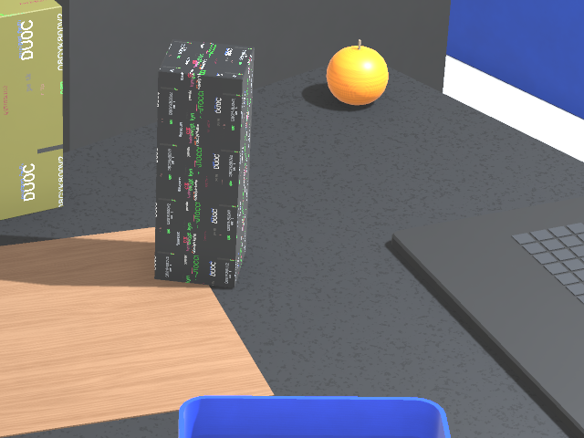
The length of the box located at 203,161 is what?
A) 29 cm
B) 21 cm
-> B
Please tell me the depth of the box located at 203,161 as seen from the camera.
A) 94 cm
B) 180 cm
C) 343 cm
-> B
